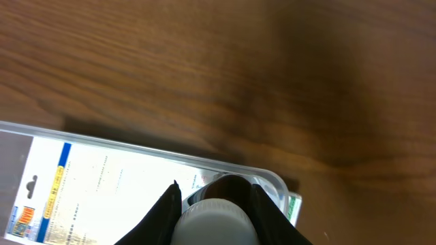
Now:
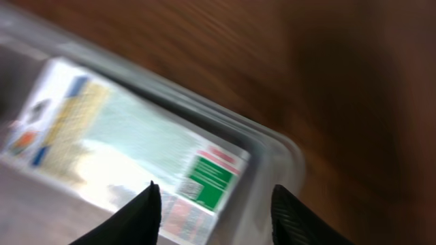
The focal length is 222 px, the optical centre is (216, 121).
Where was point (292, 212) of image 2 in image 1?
on the gripper
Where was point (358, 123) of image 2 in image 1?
[297, 101]
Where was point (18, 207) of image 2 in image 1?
out of view
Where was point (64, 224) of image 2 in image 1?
out of view
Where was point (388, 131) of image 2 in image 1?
[328, 99]
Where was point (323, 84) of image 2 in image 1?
[250, 74]
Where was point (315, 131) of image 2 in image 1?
[257, 121]
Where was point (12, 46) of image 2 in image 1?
out of view
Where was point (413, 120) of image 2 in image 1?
[349, 81]
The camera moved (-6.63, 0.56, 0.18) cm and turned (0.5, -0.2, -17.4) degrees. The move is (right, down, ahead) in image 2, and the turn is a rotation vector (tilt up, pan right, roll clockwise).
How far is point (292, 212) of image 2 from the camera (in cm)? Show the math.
Same point in image 1: it moves with the camera, so can't triangulate
Depth by eye ≈ 7.3 cm
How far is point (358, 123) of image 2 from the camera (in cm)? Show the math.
Same point in image 1: (297, 101)
Lens distortion: small
Without the rotation = (297, 101) rotated by (-0.5, 0.2, 17.4) degrees = (300, 128)
Parallax in x = 300 - 358 = -58 px
Pixels from centre = 300 - 216 = 84 px
Depth = (focal length · move right - pixels from centre · move ahead) / parallax = (222 · (-6.63) - 84 · 0.18) / (-58) = (-1471.86 - 15.12) / (-58) = -1486.98 / (-58) = 25.6 cm
